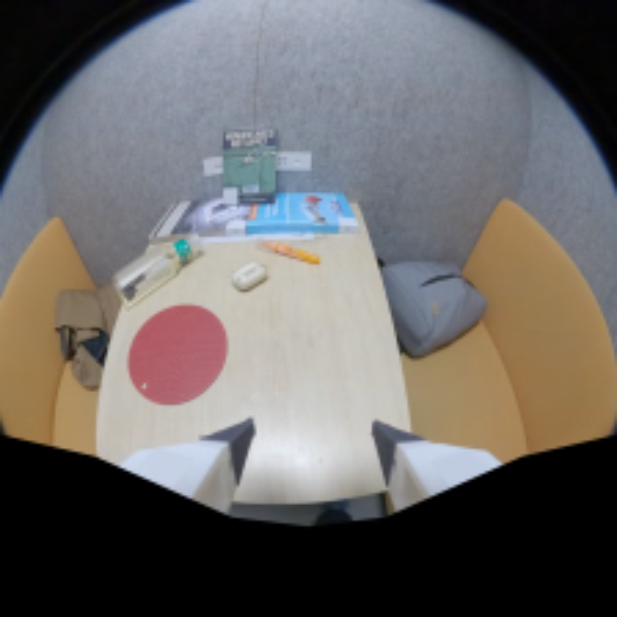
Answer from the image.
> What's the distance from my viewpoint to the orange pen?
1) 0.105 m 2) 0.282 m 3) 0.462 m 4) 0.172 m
3) 0.462 m
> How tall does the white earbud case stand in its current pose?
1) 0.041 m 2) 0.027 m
2) 0.027 m
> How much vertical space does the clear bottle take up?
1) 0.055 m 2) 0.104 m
1) 0.055 m
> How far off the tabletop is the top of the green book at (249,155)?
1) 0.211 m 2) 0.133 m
1) 0.211 m
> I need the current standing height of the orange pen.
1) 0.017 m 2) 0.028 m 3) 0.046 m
1) 0.017 m
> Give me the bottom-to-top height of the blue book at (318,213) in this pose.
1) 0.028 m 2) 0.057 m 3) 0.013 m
1) 0.028 m
